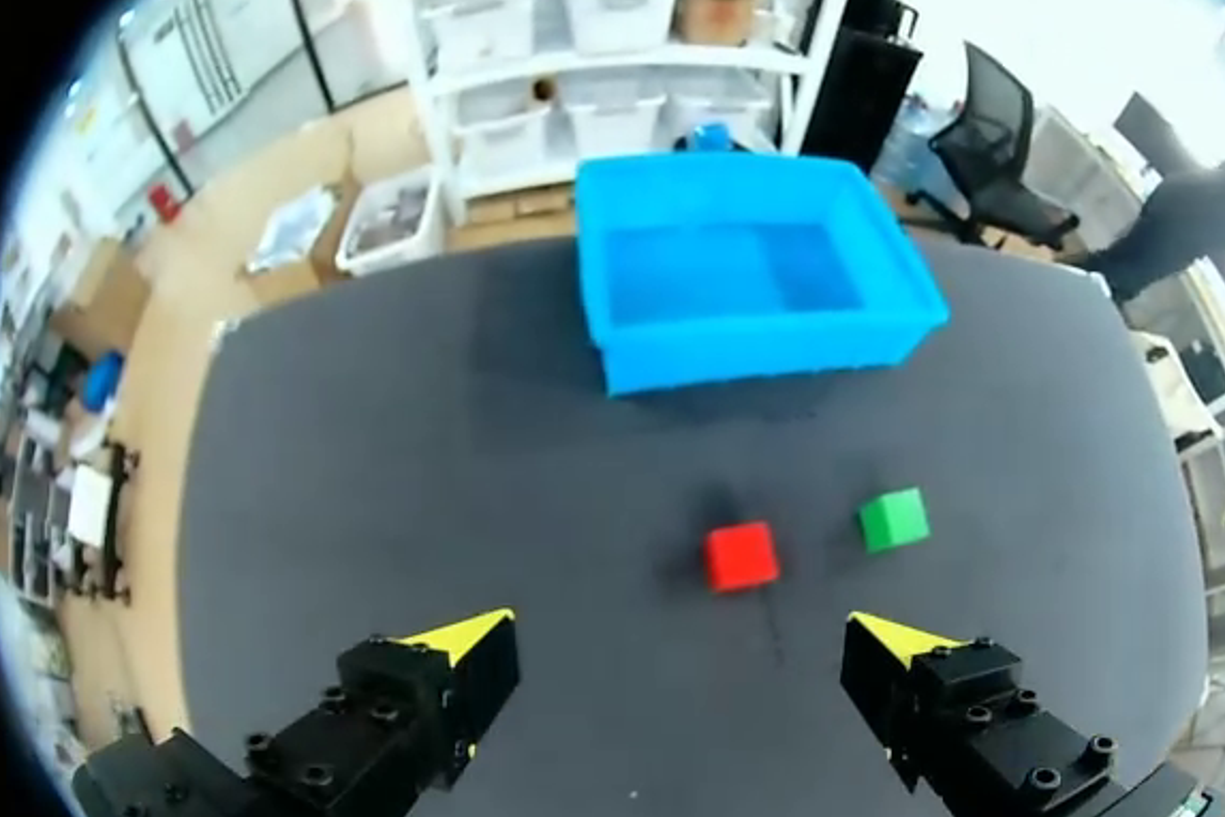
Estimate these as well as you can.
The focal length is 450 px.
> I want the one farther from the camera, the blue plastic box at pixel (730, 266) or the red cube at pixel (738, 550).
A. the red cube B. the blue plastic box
B
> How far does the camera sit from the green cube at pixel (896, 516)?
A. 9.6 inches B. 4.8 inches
A
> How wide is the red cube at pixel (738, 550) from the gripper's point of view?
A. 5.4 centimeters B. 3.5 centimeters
B
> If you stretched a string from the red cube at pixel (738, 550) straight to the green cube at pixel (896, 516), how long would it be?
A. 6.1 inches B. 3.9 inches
B
